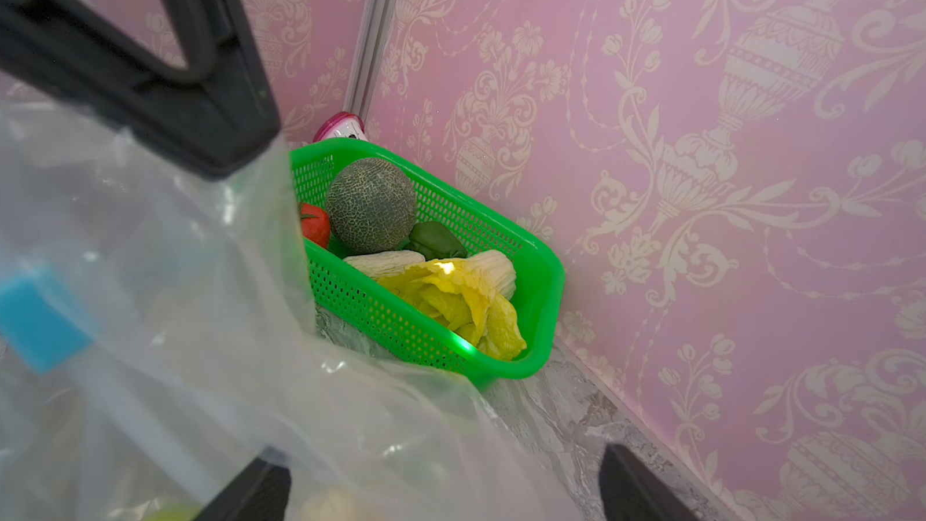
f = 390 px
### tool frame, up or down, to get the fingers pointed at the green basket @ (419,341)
Down

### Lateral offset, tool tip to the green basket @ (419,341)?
Left 2.4 centimeters

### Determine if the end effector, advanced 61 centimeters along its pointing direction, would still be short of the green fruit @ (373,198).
No

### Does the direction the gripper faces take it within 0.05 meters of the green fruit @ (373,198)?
No

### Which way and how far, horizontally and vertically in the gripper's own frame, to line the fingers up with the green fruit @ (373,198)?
Left 8.5 centimeters; down 7.3 centimeters

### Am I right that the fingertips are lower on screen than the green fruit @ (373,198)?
Yes

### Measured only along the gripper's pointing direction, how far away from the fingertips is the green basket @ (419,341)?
Roughly 24.8 centimeters

